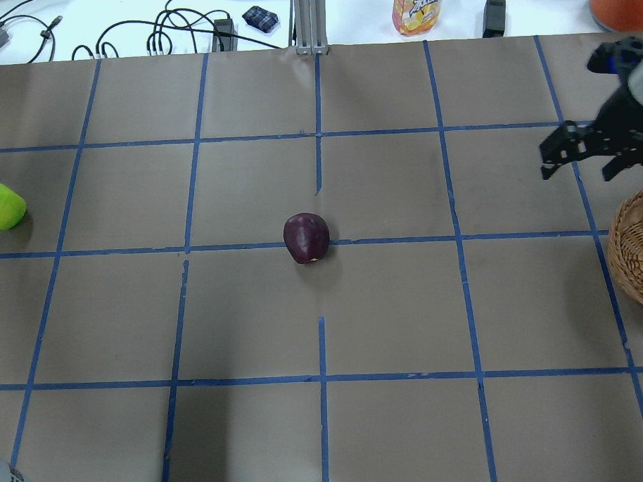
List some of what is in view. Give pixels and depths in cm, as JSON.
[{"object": "orange drink bottle", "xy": [409, 16], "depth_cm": 114.1}, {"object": "dark blue checkered pouch", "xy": [258, 17], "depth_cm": 120.8}, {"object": "orange round container", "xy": [612, 14], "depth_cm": 111.3}, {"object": "aluminium frame post", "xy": [311, 36], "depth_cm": 102.3}]
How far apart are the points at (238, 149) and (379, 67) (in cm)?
35.1
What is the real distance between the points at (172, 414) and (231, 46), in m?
0.835
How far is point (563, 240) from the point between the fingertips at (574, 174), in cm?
19.4
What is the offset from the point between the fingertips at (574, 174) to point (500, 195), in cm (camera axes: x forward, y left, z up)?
20.1, 2.8, -0.8
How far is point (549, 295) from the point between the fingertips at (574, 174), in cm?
22.1
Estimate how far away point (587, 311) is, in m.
0.808
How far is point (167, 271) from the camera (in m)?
0.876
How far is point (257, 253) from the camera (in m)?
0.880
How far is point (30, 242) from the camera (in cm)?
91.3
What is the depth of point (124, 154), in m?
0.991
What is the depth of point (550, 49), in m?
1.039
